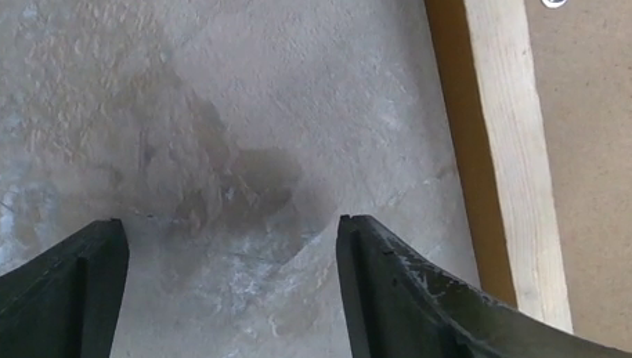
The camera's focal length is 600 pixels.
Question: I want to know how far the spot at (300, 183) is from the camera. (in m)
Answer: 0.158 metres

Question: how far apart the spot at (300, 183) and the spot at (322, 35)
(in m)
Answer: 0.039 metres

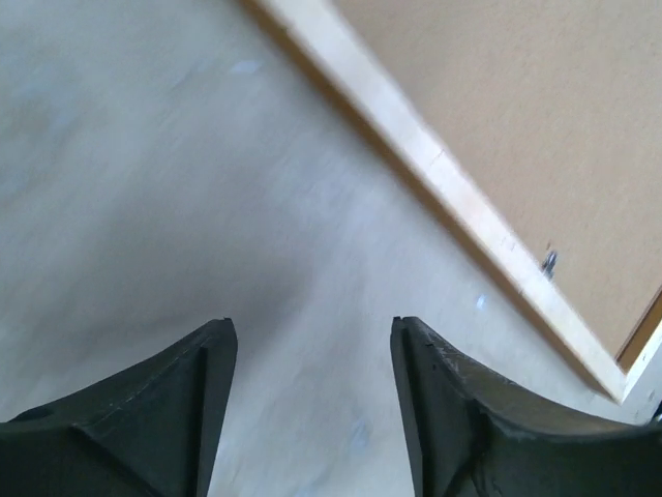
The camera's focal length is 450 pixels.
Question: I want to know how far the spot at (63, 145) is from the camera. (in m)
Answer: 0.126 metres

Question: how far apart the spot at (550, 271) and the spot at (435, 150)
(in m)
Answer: 0.108 metres

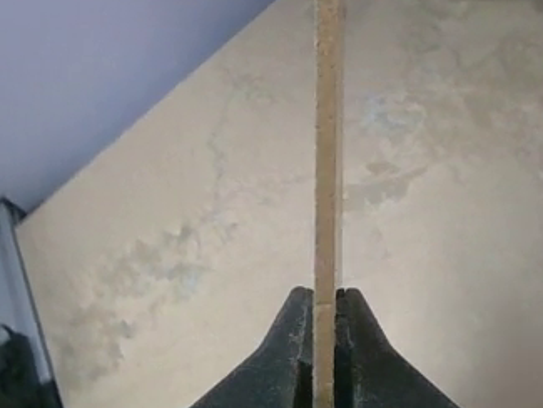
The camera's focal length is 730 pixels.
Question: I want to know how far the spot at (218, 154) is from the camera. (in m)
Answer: 0.680 metres

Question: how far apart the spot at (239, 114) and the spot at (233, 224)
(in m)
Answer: 0.124 metres

